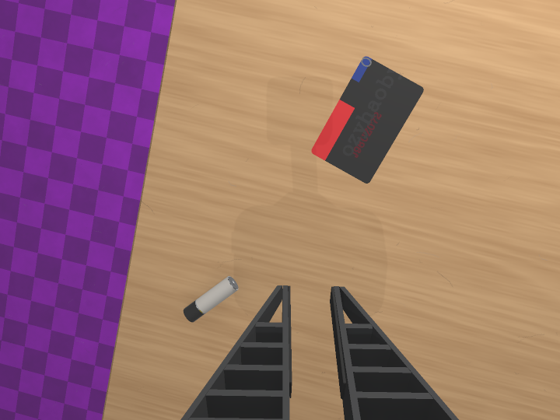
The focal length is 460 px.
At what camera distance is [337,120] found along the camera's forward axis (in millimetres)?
369

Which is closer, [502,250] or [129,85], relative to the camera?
[502,250]

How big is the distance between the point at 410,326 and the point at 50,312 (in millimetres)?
966

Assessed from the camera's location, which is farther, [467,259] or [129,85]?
[129,85]

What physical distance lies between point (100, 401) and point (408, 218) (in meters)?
1.017

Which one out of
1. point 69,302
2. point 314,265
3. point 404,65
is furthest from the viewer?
point 69,302

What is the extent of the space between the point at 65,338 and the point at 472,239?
102.0 centimetres

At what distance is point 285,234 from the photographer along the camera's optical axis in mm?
387

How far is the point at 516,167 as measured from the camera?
361mm

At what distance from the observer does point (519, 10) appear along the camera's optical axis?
1.130 ft

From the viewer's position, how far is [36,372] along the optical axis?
111.7cm

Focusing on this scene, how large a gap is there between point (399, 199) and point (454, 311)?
0.343 feet

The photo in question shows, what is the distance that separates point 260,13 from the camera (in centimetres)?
36.3

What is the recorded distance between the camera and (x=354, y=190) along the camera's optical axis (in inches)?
14.82

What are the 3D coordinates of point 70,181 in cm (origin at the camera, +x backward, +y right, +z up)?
(-103.7, -46.9, 6.4)

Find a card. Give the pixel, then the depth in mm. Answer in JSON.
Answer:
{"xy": [367, 120], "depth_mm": 366}

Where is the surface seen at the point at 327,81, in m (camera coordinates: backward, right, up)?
(-0.366, 0.038, 0.102)

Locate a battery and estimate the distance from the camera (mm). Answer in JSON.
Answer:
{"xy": [211, 299], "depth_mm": 387}

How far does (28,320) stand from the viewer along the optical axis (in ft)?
3.605
